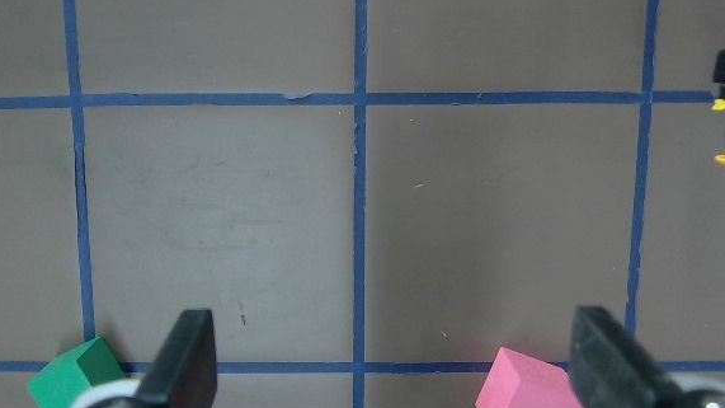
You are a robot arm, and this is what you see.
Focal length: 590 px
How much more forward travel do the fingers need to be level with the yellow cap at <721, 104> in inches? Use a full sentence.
Ignoring sideways offset, the yellow cap at <721, 104> is ahead of the fingertips along the tool axis by 8.3 inches.
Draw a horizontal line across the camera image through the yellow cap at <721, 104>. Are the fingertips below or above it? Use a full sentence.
The fingertips appear below the yellow cap at <721, 104> in the camera image.
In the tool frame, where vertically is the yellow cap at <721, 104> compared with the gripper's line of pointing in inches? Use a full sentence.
The up/down offset of the yellow cap at <721, 104> from the tool axis, in the gripper frame, is 1.6 inches up.
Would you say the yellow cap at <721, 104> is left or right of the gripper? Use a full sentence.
Measured against the claw, the yellow cap at <721, 104> lies right.
